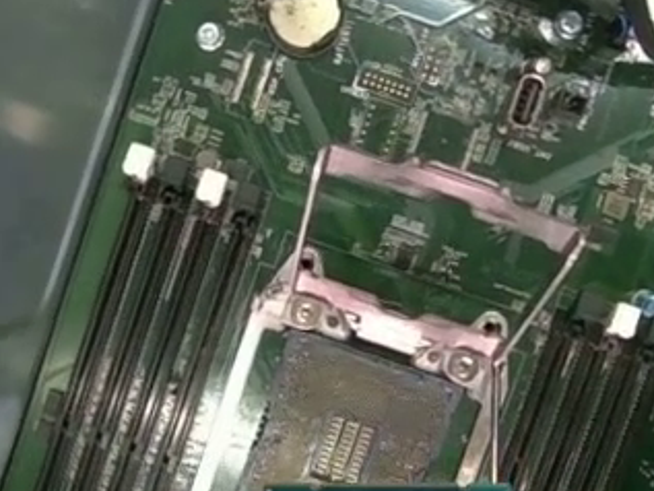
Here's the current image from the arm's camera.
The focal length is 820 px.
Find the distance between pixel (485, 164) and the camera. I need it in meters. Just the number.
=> 0.232
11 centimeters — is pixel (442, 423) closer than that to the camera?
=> no
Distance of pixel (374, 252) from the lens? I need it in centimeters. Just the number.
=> 23.3
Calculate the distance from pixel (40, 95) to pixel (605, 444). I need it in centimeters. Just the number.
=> 17.4
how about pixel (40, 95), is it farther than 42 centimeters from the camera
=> no
